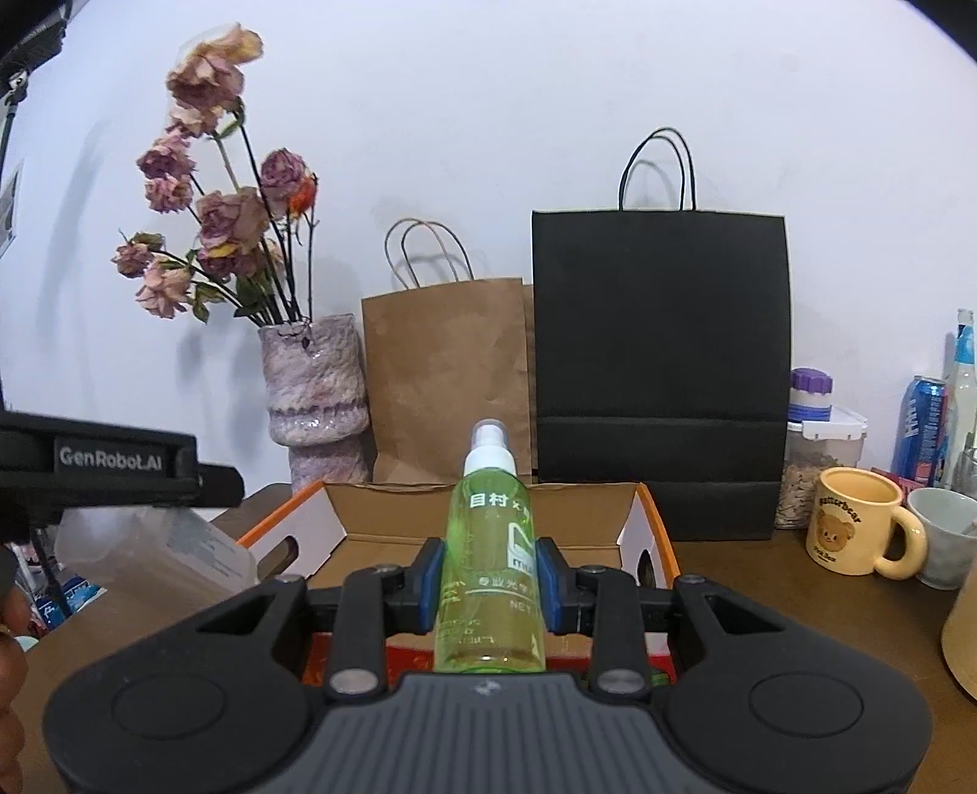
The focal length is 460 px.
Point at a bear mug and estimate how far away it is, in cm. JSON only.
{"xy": [856, 513], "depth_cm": 30.6}
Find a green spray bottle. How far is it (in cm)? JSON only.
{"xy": [490, 626], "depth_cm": 10.6}
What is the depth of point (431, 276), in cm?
54.1
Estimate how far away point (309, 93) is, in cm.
49.1
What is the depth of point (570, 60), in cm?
40.8
